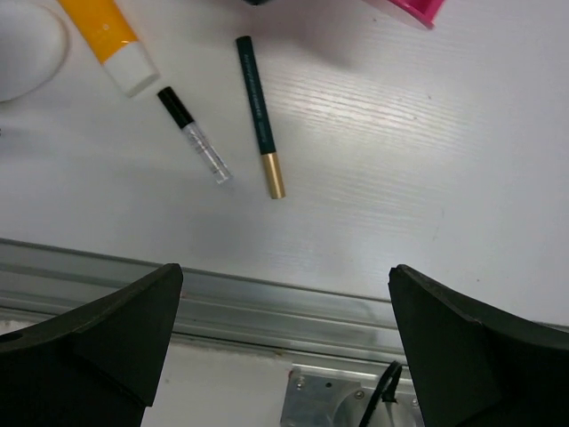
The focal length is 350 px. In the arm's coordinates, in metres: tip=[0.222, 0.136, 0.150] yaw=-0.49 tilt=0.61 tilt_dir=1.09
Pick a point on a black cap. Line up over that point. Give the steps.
Black cap: pixel (182, 117)
Going straight down, the gripper lands at: (287, 196)
Error right in the picture ≈ -0.085 m
Error up in the picture ≈ 0.068 m
Picture right, in the arm's axes = (cos(yaw), sin(yaw)) = (cos(-0.49), sin(-0.49)) = (0.882, -0.471)
Picture up, in the arm's axes = (-sin(yaw), cos(yaw)) = (0.471, 0.882)
Move = error right · picture right + error up · picture up = -0.085 · (0.882, -0.471) + 0.068 · (0.471, 0.882) = (-0.043, 0.100) m
Target = tip + move = (0.222, 0.136) + (-0.043, 0.100) = (0.179, 0.236) m
Length of the move = √((-0.043)² + 0.100²) = 0.109 m
Lined up already (within 0.02 m)? 0.109 ≥ 0.02, so no
